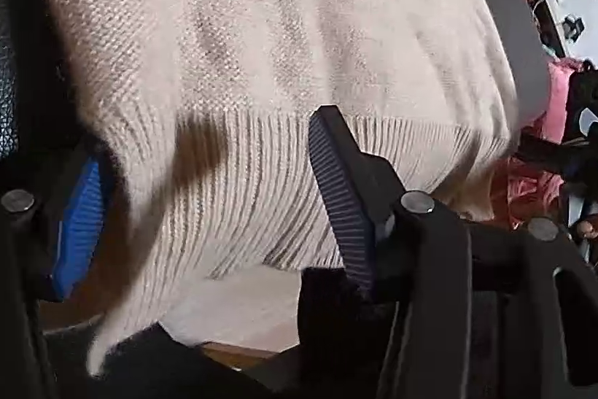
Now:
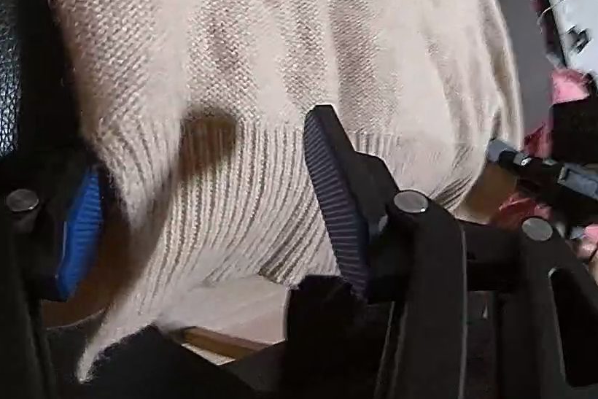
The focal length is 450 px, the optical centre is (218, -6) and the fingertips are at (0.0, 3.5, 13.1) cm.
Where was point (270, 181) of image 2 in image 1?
[268, 168]
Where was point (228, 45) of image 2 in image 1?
[216, 37]
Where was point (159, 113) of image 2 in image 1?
[154, 98]
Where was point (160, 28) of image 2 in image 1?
[150, 19]
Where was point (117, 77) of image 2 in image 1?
[113, 62]
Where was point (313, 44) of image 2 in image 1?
[297, 35]
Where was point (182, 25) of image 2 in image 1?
[171, 19]
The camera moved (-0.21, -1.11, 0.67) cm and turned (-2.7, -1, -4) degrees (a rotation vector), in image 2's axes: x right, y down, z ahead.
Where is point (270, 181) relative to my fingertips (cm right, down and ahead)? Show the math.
Same point in image 1: (268, 168)
Lens distortion: too large to triangulate
Estimated depth ≈ 13.4 cm
Right of the camera ≈ 1.7 cm
Down from the camera ≈ 6.0 cm
From the fingertips = (right, down, depth) − fingertips = (1.7, 6.0, 13.4) − (0.0, 3.5, 13.1) = (1.7, 2.5, 0.3) cm
Between the fingers? no
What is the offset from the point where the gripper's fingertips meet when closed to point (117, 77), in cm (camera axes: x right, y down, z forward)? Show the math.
Same point in image 1: (113, 62)
Lens distortion: small
With the camera's turn undone = (113, 62) rotated by (2.7, 1, 4) degrees = (118, 33)
Shift in y = 33 − 77 = -44 px
Pixels from centre = 33 − (-6) = 39 px
Depth = (focal length × move down − pixels from centre × move ahead) ÷ shift = (450 × (-1.11) − 39 × 0.67) ÷ (-44) = (-499.5 − 26.13) ÷ (-44) = -525.63 ÷ (-44) = 11.9 cm
Right of the camera = (x − centre x) × depth ÷ focal length = (117 − 218) × 11.9 ÷ 450 = -2.7 cm
Down from the camera = (y − centre y) × depth ÷ focal length = (77 − (-6)) × 11.9 ÷ 450 = 2.2 cm
From the fingertips = (right, down, depth) − fingertips = (-2.7, 2.2, 11.9) − (0.0, 3.5, 13.1) = (-2.7, -1.3, -1.2) cm
Between the fingers? maybe
